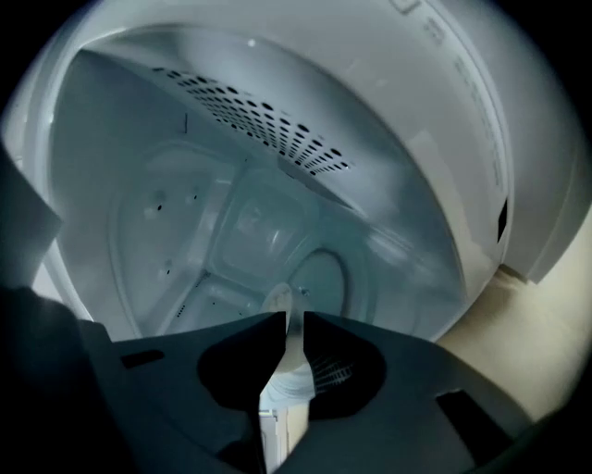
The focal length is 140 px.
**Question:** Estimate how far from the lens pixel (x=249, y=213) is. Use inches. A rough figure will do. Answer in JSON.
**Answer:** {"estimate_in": 10}

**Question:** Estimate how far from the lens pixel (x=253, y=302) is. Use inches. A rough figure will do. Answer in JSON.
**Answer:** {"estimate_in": 13}

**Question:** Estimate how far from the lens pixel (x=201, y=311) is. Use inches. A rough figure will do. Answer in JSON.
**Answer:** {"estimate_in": 9}

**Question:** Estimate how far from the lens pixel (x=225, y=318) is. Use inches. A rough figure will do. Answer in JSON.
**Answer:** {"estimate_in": 10}

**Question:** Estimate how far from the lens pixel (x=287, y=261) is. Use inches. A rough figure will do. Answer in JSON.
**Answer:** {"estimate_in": 12}

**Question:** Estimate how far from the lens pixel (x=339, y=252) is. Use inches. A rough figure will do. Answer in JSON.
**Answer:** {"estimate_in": 7}

